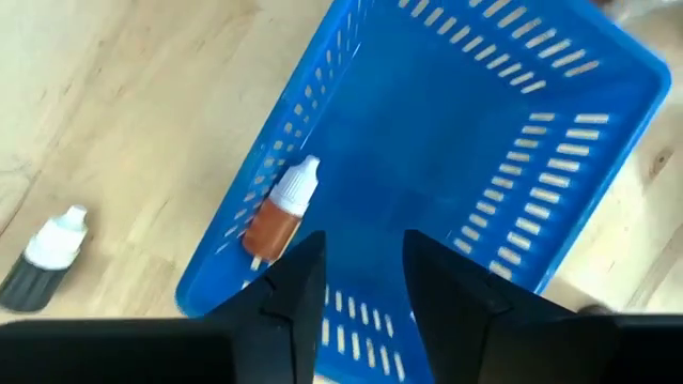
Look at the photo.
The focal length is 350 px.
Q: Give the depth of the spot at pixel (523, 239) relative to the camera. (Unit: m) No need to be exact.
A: 0.14 m
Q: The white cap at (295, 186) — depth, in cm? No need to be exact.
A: 15 cm
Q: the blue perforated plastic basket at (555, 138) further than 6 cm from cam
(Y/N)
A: Y
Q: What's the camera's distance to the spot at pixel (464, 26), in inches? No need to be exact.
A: 6 in
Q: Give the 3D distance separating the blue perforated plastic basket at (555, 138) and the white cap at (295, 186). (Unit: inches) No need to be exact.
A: 5 in
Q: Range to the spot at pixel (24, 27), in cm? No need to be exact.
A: 14 cm
